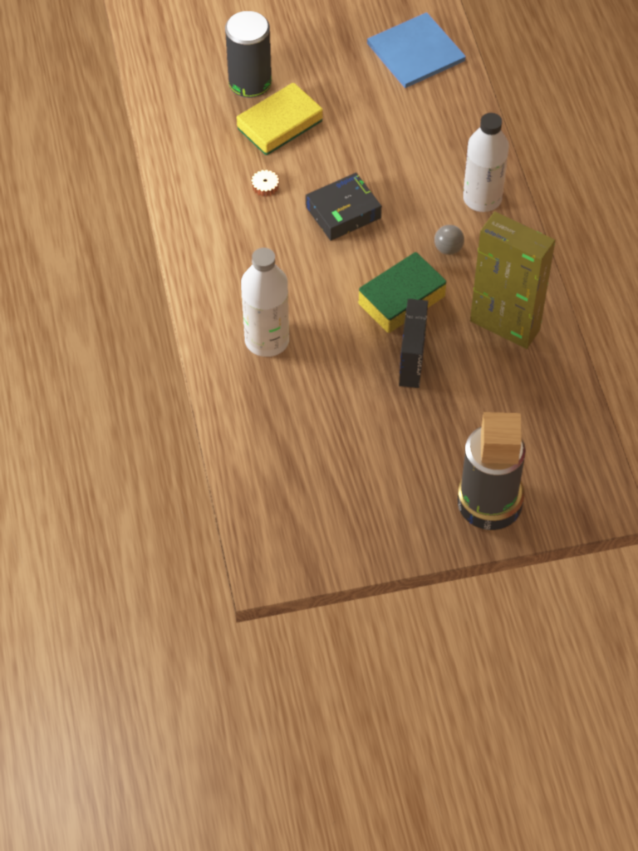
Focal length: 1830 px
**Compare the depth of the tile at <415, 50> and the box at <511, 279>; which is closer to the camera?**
the box

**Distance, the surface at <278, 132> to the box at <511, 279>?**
0.48 metres

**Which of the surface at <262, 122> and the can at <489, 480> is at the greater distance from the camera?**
the surface at <262, 122>

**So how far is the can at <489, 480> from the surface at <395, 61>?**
0.83 metres

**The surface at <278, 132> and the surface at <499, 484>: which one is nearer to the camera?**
the surface at <499, 484>

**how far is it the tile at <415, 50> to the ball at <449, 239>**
0.39 metres

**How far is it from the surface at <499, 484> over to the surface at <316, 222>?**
0.57 metres

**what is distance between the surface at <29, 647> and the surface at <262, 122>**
1.09 metres

